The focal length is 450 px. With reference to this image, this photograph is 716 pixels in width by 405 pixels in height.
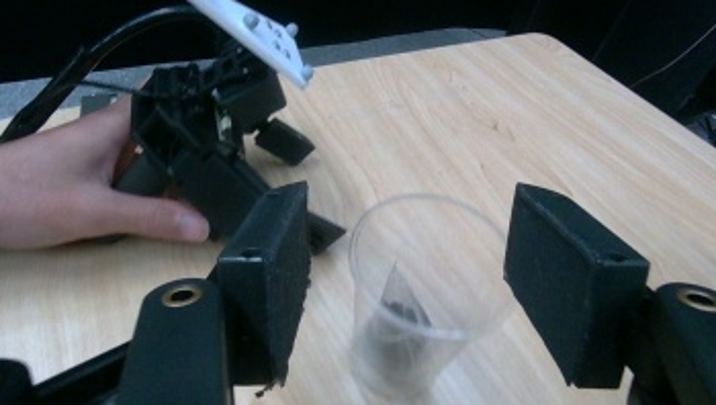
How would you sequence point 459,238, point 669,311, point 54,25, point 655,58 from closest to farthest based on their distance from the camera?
point 669,311, point 459,238, point 54,25, point 655,58

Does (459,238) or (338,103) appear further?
(338,103)

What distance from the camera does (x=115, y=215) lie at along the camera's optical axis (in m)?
0.238

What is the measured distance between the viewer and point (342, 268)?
0.283 metres

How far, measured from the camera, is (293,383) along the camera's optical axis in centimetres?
23.2

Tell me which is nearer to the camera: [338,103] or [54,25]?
[338,103]

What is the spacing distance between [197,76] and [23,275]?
0.159 metres

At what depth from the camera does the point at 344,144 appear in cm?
36.5

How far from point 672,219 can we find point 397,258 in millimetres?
261

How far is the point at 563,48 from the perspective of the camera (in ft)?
1.745

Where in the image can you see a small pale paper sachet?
[397, 307]

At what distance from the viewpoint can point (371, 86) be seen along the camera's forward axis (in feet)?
1.396

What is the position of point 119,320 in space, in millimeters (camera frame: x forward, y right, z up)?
(244, -130, -64)

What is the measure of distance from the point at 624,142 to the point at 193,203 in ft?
1.260

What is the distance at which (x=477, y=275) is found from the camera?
20.3 cm

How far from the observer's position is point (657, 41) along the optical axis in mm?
1204

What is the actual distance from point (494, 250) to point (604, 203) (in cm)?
20.6

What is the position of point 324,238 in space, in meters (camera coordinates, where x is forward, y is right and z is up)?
(0.268, -0.020, -0.021)
